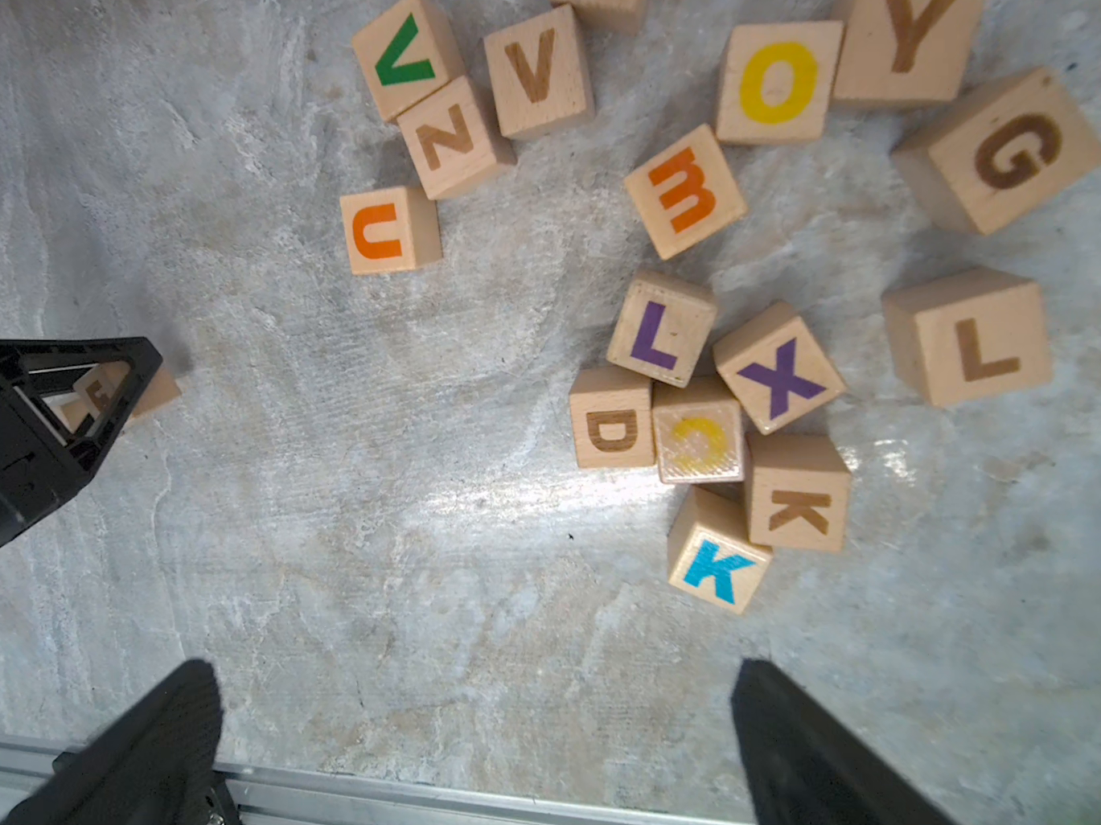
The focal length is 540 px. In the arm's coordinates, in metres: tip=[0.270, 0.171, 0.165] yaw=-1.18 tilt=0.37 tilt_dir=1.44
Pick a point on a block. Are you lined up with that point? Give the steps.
Block: at (962, 325)
Spot straight below the gripper: (592, 429)
Error right in the image ≈ 0.107 m
Error up in the image ≈ 0.046 m
Image right, in the arm's axes = (cos(yaw), sin(yaw)) = (cos(-1.18), sin(-1.18)) = (0.381, -0.925)
Image up, in the arm's axes = (-sin(yaw), cos(yaw)) = (0.925, 0.381)
Move = error right × image right + error up × image up = 0.107 × (0.381, -0.925) + 0.046 × (0.925, 0.381) = (0.083, -0.081) m
New position = tip + move = (0.270, 0.171) + (0.083, -0.081) = (0.353, 0.090) m
Distance to move = √(0.083² + (-0.081)²) = 0.116 m
Lined up (within 0.02 m)? 0.116 ≥ 0.02, so no
